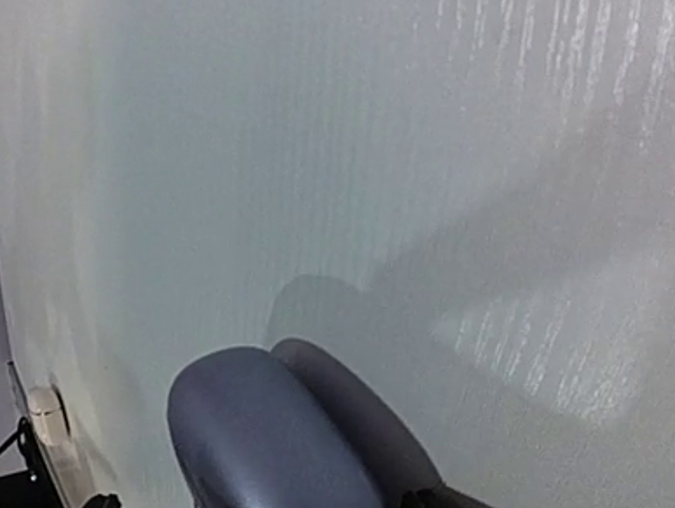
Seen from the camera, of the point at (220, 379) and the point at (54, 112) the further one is the point at (54, 112).
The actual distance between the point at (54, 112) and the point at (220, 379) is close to nine inches.
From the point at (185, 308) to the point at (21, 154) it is eleven inches.
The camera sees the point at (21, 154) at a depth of fourteen inches.
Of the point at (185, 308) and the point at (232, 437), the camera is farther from the point at (185, 308).
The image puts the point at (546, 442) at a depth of three inches.
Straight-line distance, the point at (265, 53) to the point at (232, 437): three inches.
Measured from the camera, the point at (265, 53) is four inches away.
